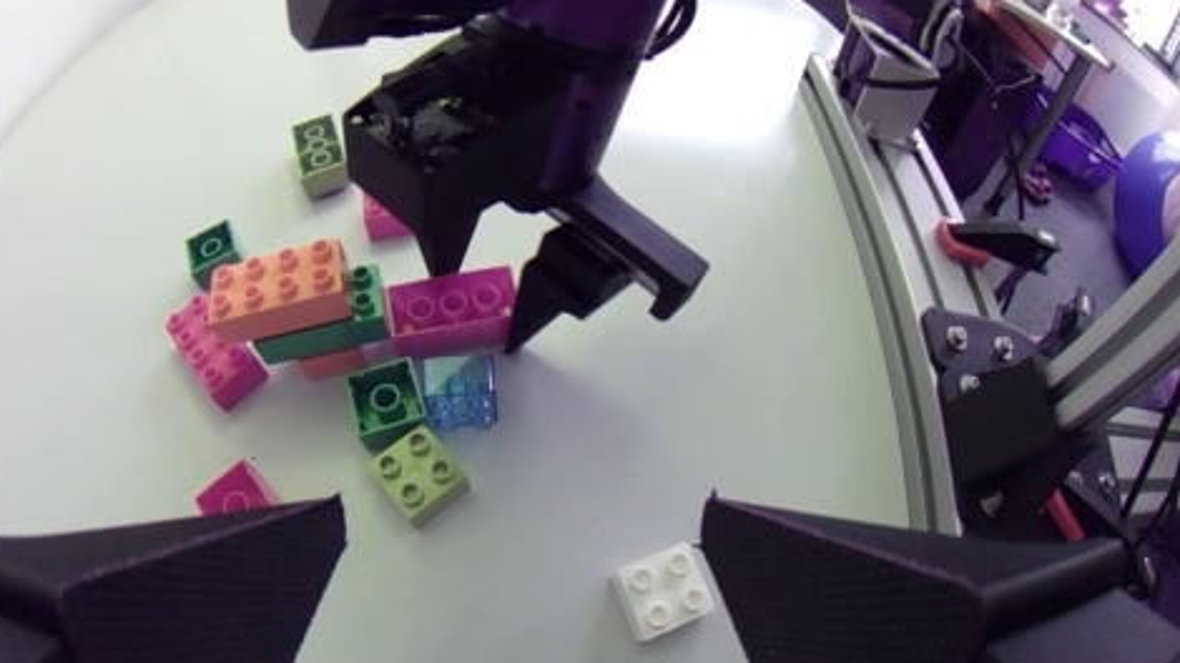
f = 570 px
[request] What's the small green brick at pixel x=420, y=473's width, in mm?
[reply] 30 mm
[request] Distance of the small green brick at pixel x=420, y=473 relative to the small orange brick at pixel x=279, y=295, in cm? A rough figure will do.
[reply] 9 cm
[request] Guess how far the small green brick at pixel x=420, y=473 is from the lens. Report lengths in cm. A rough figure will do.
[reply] 23 cm
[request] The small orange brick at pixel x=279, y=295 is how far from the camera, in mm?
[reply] 222 mm
